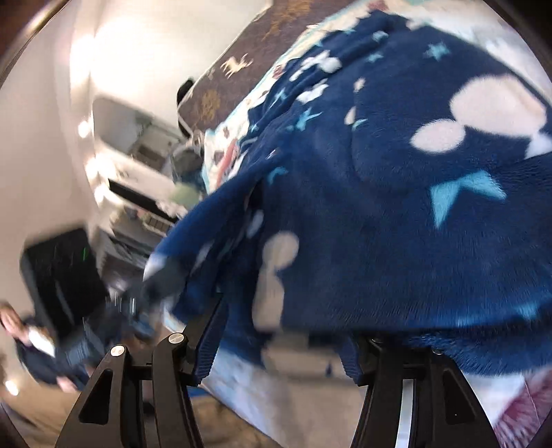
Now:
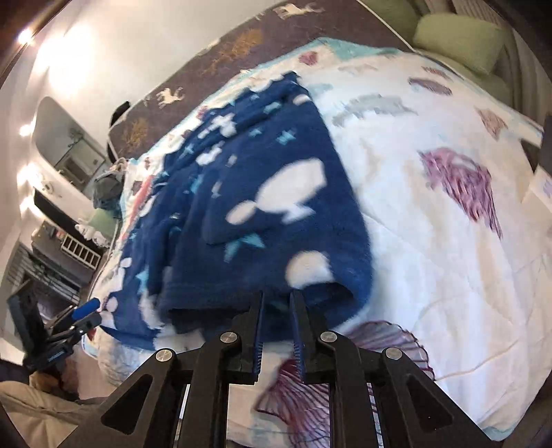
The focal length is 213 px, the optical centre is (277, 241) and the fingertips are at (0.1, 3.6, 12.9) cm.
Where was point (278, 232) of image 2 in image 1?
[526, 173]
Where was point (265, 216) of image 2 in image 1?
[490, 143]
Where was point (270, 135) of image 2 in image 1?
[405, 55]
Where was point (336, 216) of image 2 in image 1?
out of view
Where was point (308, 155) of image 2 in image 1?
[491, 70]
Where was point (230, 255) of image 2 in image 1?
[446, 213]
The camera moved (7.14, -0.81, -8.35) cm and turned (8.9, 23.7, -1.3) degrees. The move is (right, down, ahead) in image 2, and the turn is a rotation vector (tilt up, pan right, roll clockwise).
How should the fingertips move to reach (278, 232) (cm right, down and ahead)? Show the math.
In image 1: (526, 173)
Lens distortion: too large to triangulate
Depth by eye ~ 15.2 cm
Right of the camera = (x - centre x) * depth / focal length = (278 - 277) * 15.2 / 213 = 0.1 cm
Down from the camera = (y - centre y) * depth / focal length = (232 - 241) * 15.2 / 213 = -0.6 cm
From the fingertips = (right, down, depth) - fingertips = (0.1, -0.6, 15.2) - (0.1, 3.6, 12.9) = (0.0, -4.2, 2.3) cm
Between the fingers? no
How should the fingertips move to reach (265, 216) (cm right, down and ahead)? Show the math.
In image 1: (490, 143)
Lens distortion: too large to triangulate
Depth by eye ~ 16.7 cm
Right of the camera = (x - centre x) * depth / focal length = (265 - 277) * 16.7 / 213 = -0.9 cm
Down from the camera = (y - centre y) * depth / focal length = (216 - 241) * 16.7 / 213 = -2.0 cm
From the fingertips = (right, down, depth) - fingertips = (-0.9, -2.0, 16.7) - (0.1, 3.6, 12.9) = (-1.0, -5.6, 3.8) cm
Between the fingers? no
